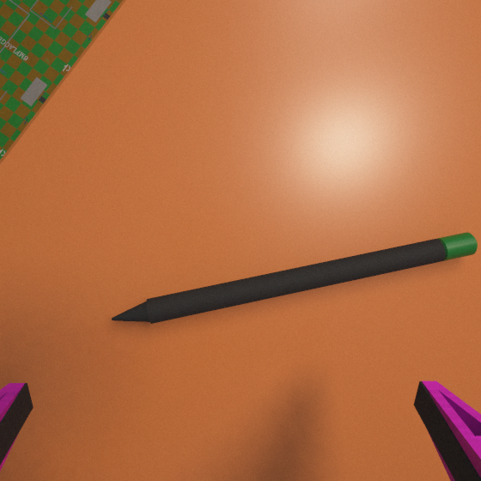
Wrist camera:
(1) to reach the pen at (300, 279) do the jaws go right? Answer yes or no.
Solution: yes
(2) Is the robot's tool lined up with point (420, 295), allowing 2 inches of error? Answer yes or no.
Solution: no
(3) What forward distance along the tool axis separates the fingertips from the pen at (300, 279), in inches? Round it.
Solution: 2 inches
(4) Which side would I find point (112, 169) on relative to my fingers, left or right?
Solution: left
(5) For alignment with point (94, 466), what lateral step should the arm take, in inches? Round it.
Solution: left 2 inches
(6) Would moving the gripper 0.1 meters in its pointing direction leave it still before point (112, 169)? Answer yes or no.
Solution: no
